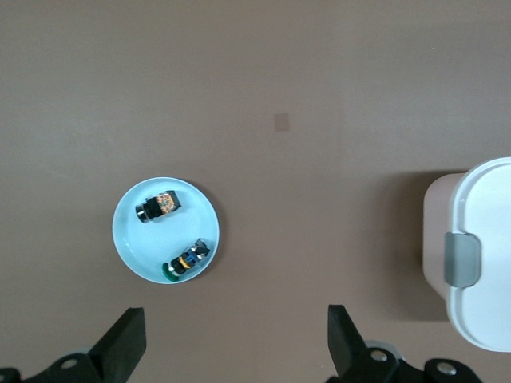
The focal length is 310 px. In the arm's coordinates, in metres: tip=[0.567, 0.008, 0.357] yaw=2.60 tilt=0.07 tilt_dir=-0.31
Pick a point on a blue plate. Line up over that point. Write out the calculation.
Blue plate: pixel (148, 245)
Going straight down, the gripper lands at: (267, 208)
Error right in the picture ≈ -0.212 m
Error up in the picture ≈ -0.065 m
Picture right, in the arm's axes = (cos(yaw), sin(yaw)) = (cos(2.60), sin(2.60)) = (-0.857, 0.516)
Picture up, in the arm's axes = (-sin(yaw), cos(yaw)) = (-0.516, -0.857)
Move = error right * picture right + error up * picture up = -0.212 * (-0.857, 0.516) + (-0.065) * (-0.516, -0.857) = (0.215, -0.054) m
Target = tip + move = (0.567, 0.008) + (0.215, -0.054) = (0.782, -0.046) m
Length of the move = sqrt(0.215^2 + (-0.054)^2) = 0.222 m
Lined up already (within 0.02 m)? 0.222 >= 0.02, so no
